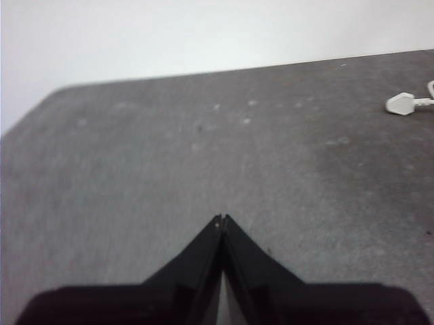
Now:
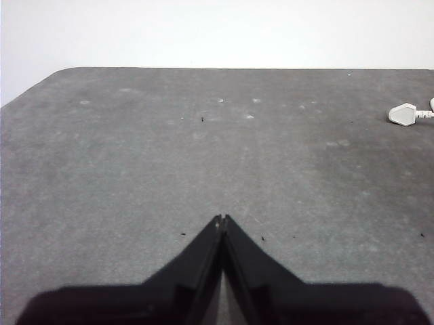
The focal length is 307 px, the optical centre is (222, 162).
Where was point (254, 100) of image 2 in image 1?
[250, 103]
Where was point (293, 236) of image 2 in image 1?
[300, 245]
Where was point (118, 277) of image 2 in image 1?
hidden
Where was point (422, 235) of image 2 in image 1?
[428, 233]
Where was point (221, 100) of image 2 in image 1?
[217, 106]
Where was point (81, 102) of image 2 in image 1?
[78, 122]
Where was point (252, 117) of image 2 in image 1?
[249, 121]
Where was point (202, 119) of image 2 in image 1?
[200, 128]
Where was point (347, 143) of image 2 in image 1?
[347, 140]
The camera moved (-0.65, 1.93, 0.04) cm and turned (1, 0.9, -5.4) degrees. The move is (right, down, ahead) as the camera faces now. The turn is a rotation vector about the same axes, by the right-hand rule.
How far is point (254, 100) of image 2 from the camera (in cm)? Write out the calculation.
Match in image 1: (250, 103)
Lens distortion: small
With the camera's turn undone = (250, 103) rotated by (-1, -0.9, 5.4) degrees = (250, 111)
Shift in y = 111 - 100 = 11 px
Pixels from centre = 111 - 162 = -51 px
Depth = (focal length * move down - pixels from centre * move ahead) / shift = (307 * 1.93 - (-51) * 0.04) / 11 = (592.51 - (-2.04)) / 11 = 594.55 / 11 = 54.0 cm
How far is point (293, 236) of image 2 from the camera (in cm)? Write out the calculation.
Match in image 1: (300, 245)
Lens distortion: small
With the camera's turn undone = (300, 245) rotated by (-1, -0.9, 5.4) degrees = (287, 257)
Shift in y = 257 - 236 = 21 px
Pixels from centre = 257 - 162 = 95 px
Depth = (focal length * move down - pixels from centre * move ahead) / shift = (307 * 1.93 - 95 * 0.04) / 21 = (592.51 - 3.8) / 21 = 588.71 / 21 = 28.0 cm
